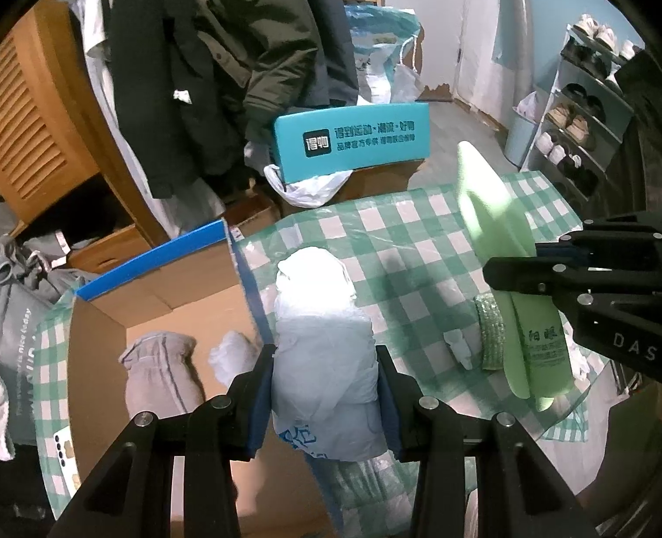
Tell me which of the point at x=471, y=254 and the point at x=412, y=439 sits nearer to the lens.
the point at x=412, y=439
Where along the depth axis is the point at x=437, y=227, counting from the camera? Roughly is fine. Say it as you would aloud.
three hundred eighty millimetres
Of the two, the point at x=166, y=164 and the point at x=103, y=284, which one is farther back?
the point at x=166, y=164
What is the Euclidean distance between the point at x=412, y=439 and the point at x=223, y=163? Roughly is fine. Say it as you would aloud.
five hundred seventy-three millimetres
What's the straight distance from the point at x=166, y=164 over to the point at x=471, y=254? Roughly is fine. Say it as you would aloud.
five hundred seventy millimetres
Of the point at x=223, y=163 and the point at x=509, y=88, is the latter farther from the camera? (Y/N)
Y
